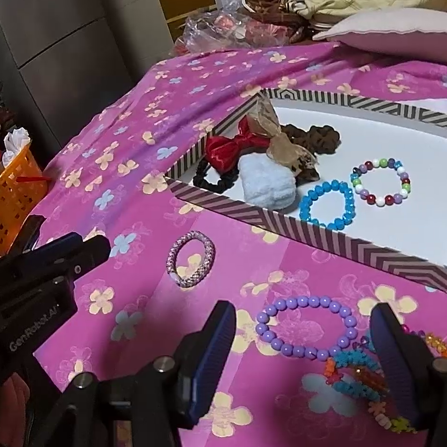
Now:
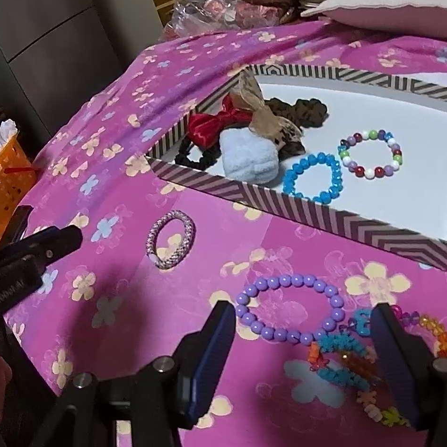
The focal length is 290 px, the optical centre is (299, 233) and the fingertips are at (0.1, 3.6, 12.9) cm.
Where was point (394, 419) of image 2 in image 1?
[402, 426]
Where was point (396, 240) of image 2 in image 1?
[405, 265]
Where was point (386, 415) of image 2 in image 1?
[394, 423]
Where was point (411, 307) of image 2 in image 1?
[418, 326]
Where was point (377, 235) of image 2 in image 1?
[387, 261]
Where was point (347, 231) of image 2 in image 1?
[360, 256]
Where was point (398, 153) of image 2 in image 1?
[407, 181]
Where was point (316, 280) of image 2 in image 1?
[331, 301]
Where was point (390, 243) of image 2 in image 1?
[400, 268]
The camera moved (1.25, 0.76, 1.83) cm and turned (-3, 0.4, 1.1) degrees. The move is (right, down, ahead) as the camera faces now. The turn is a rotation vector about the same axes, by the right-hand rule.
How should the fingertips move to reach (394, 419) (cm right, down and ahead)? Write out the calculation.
In image 1: (402, 426)
Lens distortion: too large to triangulate
Depth ≈ 14.2 cm
Right of the camera ≈ 5.7 cm
Down from the camera ≈ 11.2 cm
From the fingertips = (right, down, depth) - fingertips = (5.7, 11.2, 14.2) - (0.1, 3.6, 12.9) = (5.6, 7.6, 1.3) cm
Would closing now pinch that exact spot? no
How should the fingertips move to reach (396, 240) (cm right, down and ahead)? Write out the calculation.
In image 1: (405, 265)
Lens distortion: small
With the camera's turn undone = (405, 265) rotated by (3, -0.4, -1.1) degrees = (403, 248)
Parallax in y = 248 - 240 = 8 px, too small to triangulate
Depth ≈ 19.6 cm
Right of the camera ≈ 6.8 cm
Down from the camera ≈ 0.5 cm
From the fingertips = (right, down, depth) - fingertips = (6.8, 0.5, 19.6) - (0.1, 3.6, 12.9) = (6.7, -3.1, 6.7) cm
Would closing now pinch that exact spot? no
